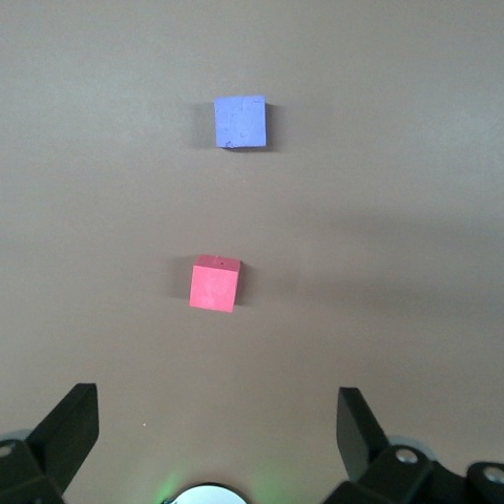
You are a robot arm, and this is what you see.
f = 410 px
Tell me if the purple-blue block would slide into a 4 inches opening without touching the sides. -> Yes
